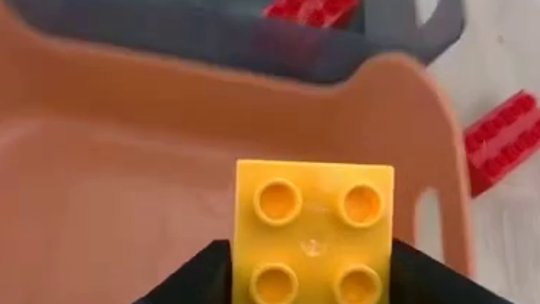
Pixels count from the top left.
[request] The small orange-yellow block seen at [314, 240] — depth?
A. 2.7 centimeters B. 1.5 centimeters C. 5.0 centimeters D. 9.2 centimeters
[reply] D
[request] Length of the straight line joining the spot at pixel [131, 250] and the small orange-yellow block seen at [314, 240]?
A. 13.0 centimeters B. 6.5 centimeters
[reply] A
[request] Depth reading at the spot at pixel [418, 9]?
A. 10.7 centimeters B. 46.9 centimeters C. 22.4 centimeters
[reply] C
